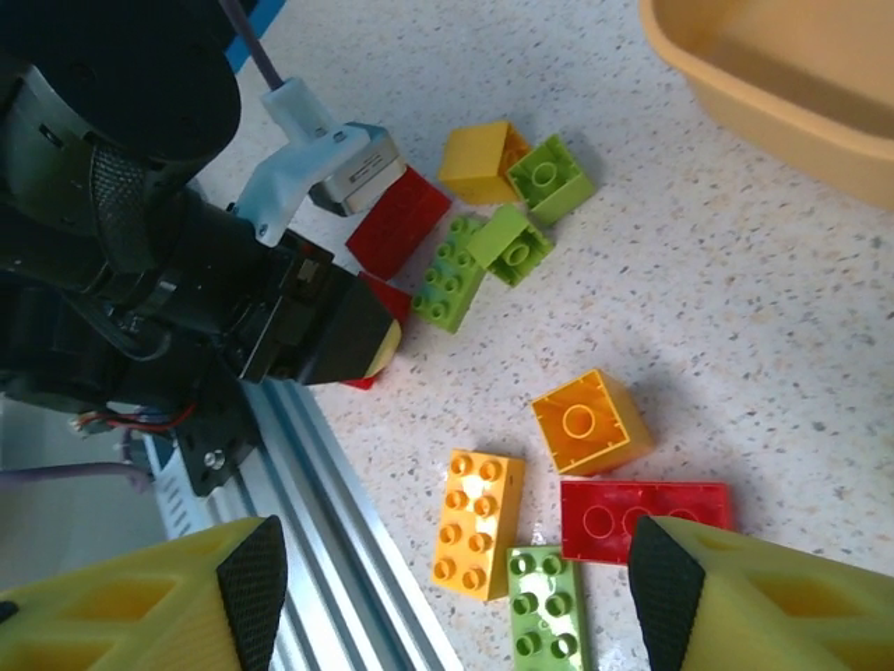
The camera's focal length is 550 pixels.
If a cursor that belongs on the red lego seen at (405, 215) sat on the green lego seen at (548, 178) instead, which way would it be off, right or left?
right
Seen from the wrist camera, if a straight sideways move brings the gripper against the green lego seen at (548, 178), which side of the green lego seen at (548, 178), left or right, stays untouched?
right
